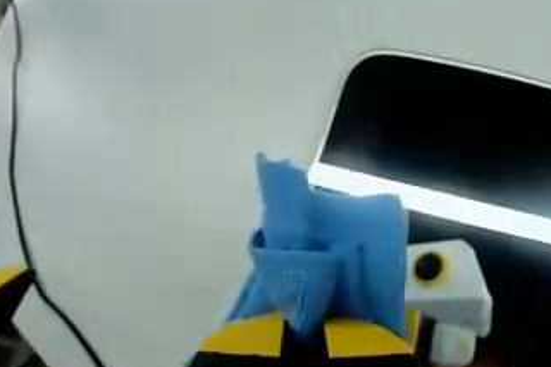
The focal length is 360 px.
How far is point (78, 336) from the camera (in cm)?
17.4
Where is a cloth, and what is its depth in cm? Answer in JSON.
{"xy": [326, 248], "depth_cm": 11.1}
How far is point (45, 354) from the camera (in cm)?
18.4
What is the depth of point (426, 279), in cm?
11.0
